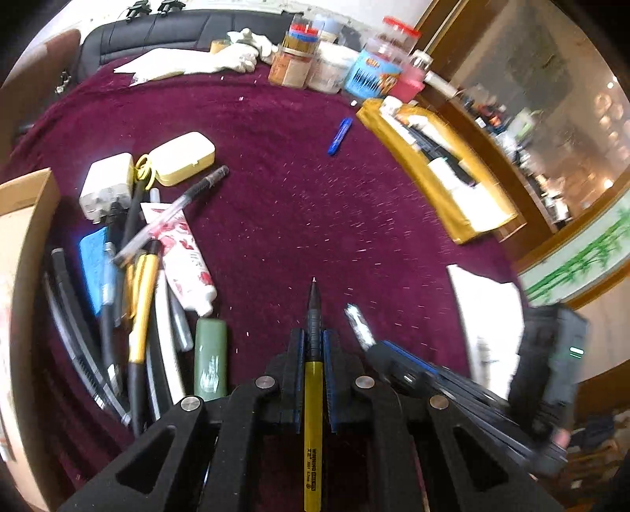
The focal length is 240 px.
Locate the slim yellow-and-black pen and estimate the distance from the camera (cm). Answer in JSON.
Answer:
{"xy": [313, 377], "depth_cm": 10.5}

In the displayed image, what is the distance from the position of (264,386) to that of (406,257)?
219mm

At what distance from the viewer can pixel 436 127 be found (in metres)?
0.448

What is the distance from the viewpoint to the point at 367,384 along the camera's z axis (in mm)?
79

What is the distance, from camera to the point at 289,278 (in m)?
0.192

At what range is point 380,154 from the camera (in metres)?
0.345

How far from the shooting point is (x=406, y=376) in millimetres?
139

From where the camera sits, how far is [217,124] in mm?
253

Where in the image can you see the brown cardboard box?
[23,220]

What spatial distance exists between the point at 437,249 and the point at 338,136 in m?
0.211

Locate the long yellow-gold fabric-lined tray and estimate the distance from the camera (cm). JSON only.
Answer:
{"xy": [438, 186], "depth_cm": 30.6}

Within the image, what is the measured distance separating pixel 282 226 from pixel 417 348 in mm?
169

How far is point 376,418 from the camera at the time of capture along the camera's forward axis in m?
0.062

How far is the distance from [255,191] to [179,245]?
3.91 inches

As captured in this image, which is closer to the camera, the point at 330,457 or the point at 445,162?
the point at 330,457

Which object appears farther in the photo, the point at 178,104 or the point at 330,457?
the point at 178,104

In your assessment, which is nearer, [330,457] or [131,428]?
[131,428]

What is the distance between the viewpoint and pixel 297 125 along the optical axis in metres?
0.305

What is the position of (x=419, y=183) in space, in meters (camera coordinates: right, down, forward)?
(0.170, -0.138, 0.335)

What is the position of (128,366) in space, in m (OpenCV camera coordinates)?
(-0.106, 0.055, 0.103)
